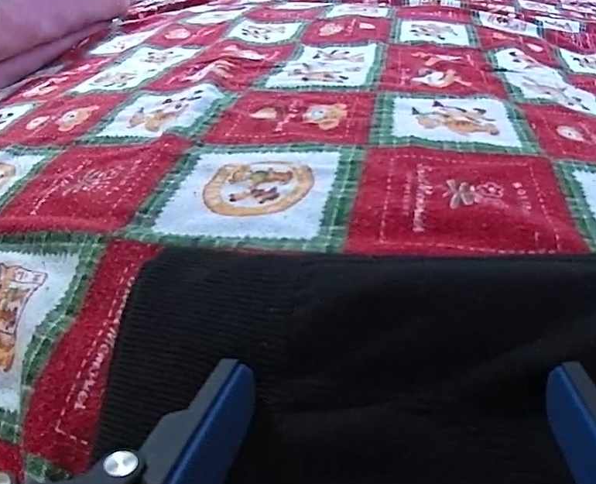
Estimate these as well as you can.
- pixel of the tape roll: no tape roll in view
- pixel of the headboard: no headboard in this image
